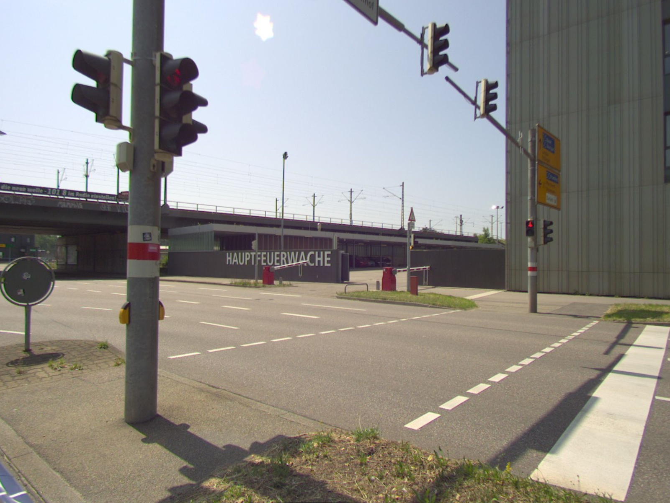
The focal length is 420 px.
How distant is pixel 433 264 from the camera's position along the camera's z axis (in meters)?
25.4

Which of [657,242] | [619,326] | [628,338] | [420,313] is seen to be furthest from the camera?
[657,242]

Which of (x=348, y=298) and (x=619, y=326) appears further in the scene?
(x=348, y=298)

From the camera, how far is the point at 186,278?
41.6 meters

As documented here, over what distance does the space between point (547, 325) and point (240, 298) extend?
13193 millimetres

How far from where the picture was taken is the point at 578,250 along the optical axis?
20.3 metres

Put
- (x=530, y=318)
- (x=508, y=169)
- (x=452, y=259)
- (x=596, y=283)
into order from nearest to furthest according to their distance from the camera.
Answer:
(x=530, y=318), (x=596, y=283), (x=508, y=169), (x=452, y=259)

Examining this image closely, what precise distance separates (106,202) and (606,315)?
41858mm

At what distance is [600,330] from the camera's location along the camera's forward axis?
34.7ft

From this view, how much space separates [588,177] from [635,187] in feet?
6.13

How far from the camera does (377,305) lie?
17.0 meters

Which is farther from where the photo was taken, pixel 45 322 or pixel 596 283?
pixel 596 283

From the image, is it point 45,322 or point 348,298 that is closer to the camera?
point 45,322

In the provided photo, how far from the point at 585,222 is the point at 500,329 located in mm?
12847

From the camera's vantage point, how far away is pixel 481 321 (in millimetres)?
12132

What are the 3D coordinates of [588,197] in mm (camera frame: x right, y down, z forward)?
(11837, -2459, 20128)

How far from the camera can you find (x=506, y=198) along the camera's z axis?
2236 cm

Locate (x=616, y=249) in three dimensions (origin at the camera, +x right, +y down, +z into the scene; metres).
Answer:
(12.60, -0.11, 19.43)

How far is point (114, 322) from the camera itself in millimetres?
10076

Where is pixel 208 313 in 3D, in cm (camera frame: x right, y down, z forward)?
(-383, 183, 1248)

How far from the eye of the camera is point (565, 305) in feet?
54.6

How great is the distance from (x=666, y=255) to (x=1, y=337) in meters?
23.0

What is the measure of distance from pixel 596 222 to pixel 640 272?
271cm
